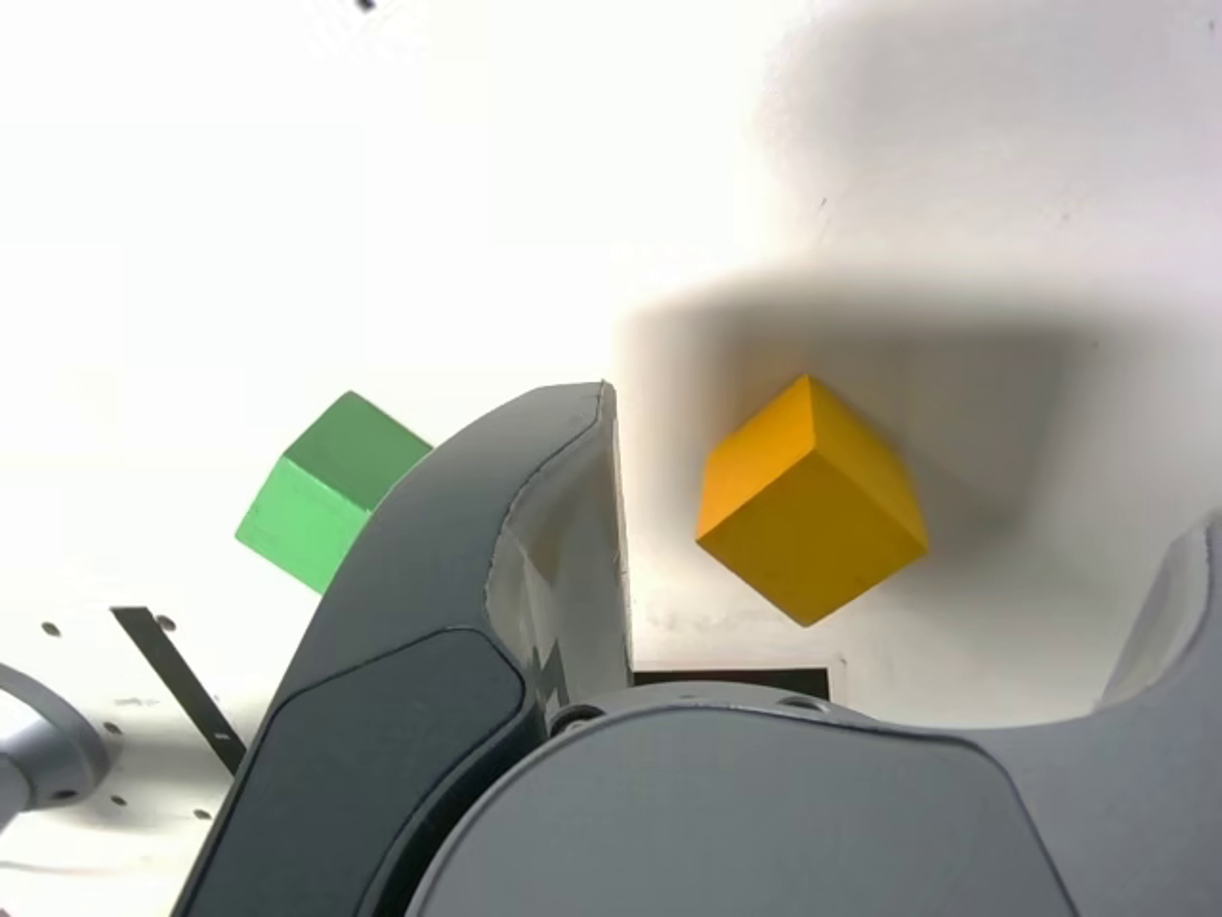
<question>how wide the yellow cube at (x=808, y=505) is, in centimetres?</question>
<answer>Approx. 5 centimetres.</answer>
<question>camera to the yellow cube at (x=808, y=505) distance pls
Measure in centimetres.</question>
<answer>Approx. 18 centimetres.</answer>
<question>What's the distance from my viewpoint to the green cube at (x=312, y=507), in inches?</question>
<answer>Approx. 8 inches.</answer>
